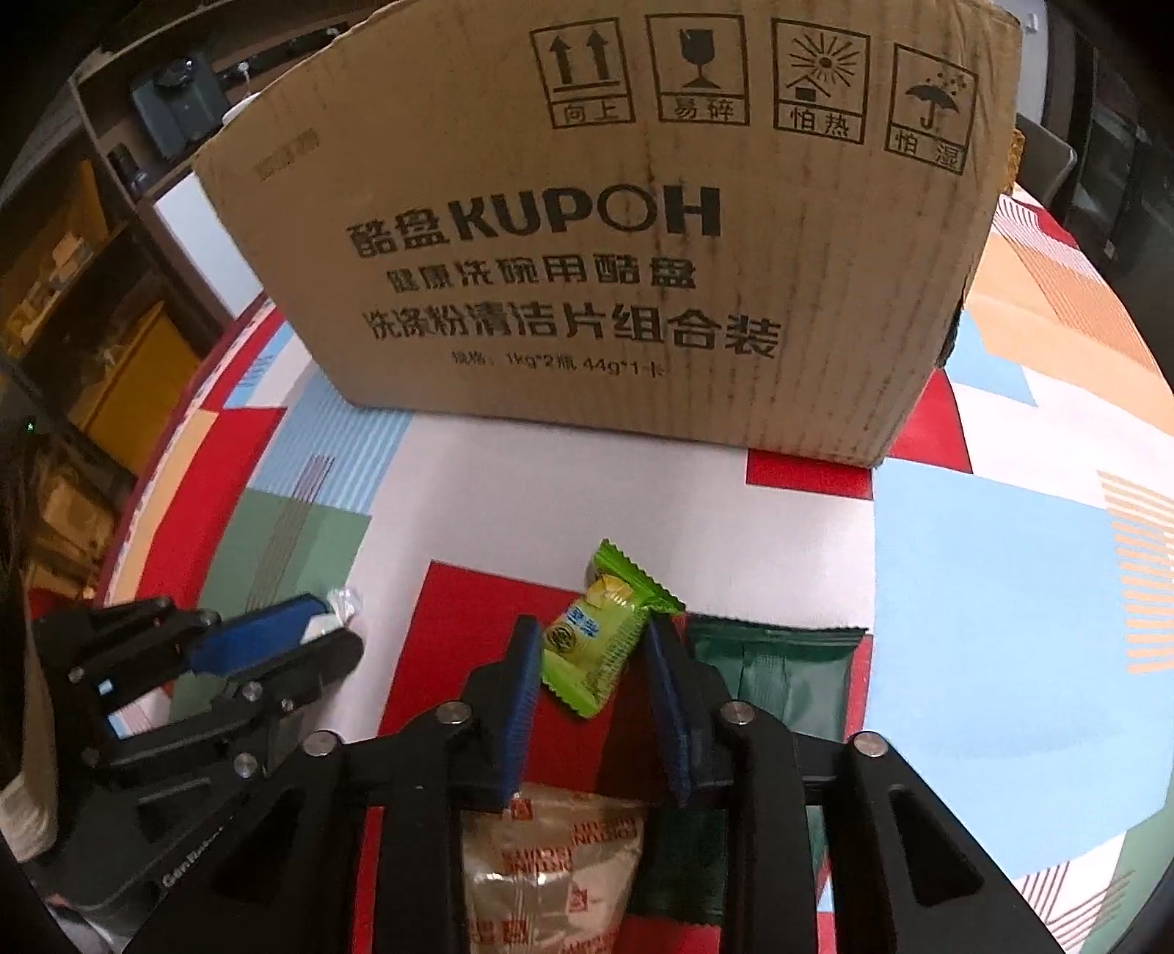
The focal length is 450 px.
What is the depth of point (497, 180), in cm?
8.1
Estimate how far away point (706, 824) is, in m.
0.094
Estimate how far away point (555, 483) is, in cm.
16.2
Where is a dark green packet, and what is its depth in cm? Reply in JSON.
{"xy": [792, 674], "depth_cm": 10.9}
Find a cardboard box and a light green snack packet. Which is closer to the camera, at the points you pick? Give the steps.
Cardboard box: at (715, 220), depth: about 7.8 cm
Light green snack packet: at (588, 643), depth: about 11.8 cm
Comparison: 7.8 < 11.8
Answer: cardboard box
